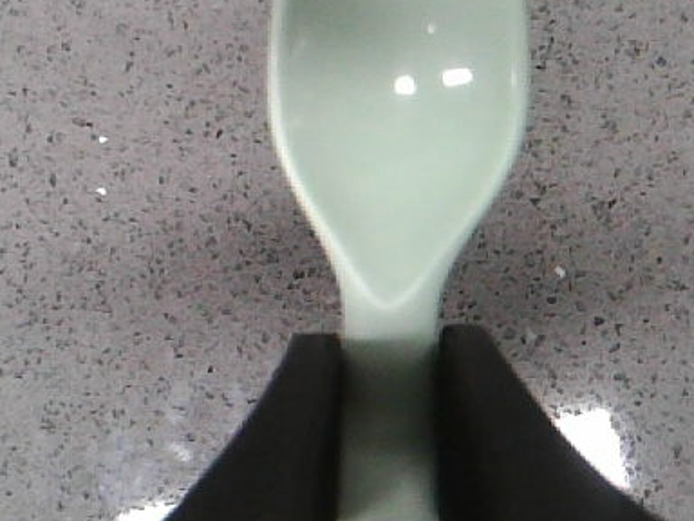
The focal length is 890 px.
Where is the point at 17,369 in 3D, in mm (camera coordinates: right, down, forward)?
(-100, 33, 285)

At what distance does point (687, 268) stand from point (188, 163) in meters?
0.158

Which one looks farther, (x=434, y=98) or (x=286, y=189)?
(x=286, y=189)

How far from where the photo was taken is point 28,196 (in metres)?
0.288

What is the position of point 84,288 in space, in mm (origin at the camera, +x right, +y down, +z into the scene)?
(-81, 8, 285)

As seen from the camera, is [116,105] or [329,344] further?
[116,105]

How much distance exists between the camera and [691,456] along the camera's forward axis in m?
0.272

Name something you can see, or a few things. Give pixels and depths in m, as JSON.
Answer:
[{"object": "spoon", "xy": [398, 80], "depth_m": 0.117}]

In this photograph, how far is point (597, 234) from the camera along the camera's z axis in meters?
0.276

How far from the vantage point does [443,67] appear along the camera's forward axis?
0.116 m

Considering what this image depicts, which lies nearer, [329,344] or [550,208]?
[329,344]

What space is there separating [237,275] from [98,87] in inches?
2.98

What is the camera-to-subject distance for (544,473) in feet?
0.279

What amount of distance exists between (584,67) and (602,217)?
0.158 feet

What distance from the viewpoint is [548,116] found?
0.914 ft

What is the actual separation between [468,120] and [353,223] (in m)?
0.021

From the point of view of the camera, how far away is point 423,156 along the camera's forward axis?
119 mm

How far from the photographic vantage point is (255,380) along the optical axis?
0.920 feet
